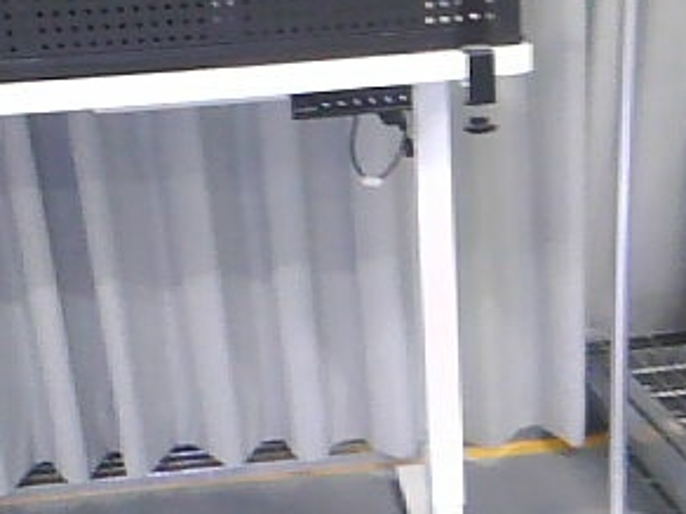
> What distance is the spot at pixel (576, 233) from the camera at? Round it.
About 79 inches
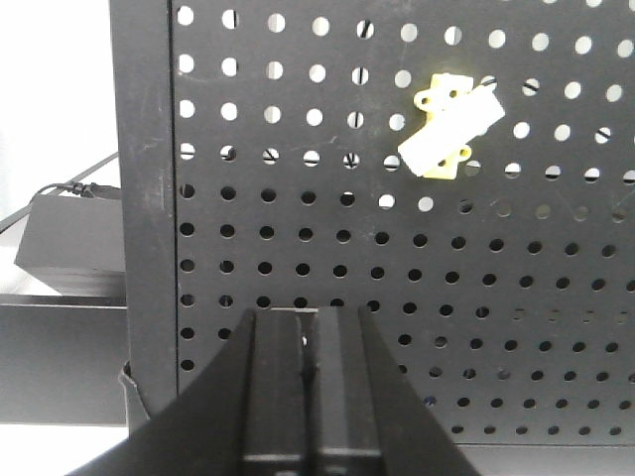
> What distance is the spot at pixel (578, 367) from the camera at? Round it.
About 8 inches
